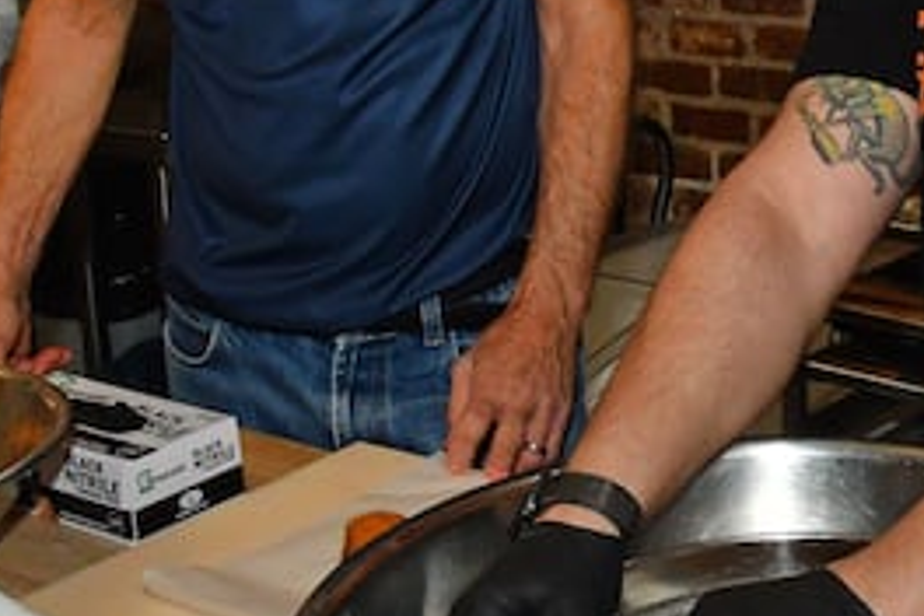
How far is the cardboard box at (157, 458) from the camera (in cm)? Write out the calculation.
Edge pixels: (50, 483), (244, 483)
Actual size: about 15.2 cm
Apparent size = 244 - 50 = 194 px
Focal length: about 2120 px
Depth = focal length * actual size / apparent size = 2120 * 15.2 / 194 = 166.1 cm
